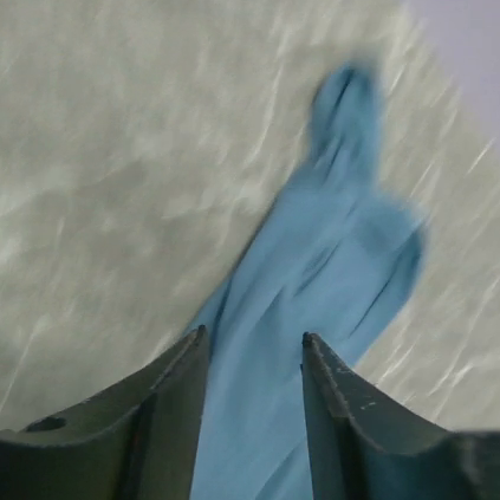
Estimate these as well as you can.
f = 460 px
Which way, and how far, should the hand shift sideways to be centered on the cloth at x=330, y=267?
Right: 2.2 inches
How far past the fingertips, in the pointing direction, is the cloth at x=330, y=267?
8.1 inches
